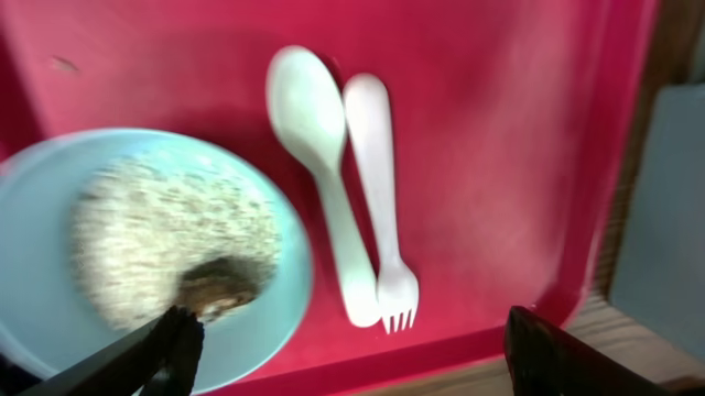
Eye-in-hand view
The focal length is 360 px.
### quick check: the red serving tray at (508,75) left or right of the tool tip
right

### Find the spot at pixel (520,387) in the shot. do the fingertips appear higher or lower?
higher

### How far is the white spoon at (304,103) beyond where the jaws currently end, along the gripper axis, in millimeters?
roughly 88 mm

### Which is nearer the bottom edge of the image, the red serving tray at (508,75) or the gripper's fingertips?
the gripper's fingertips

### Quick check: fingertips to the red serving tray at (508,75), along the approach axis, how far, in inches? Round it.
roughly 5 in

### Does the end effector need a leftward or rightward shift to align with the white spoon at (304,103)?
left

